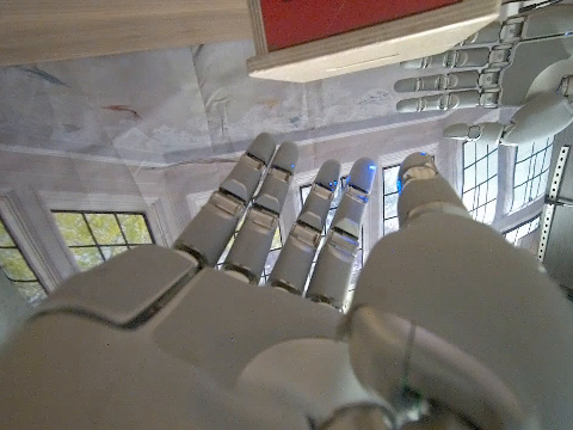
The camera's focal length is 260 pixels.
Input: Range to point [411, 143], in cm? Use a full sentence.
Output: Relative to the camera, point [411, 143] sits at a depth of 69.8 centimeters.
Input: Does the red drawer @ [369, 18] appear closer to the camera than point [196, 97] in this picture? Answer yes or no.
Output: yes
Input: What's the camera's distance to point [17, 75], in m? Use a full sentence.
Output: Point [17, 75] sits 0.466 meters from the camera.
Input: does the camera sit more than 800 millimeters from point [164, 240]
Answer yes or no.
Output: no
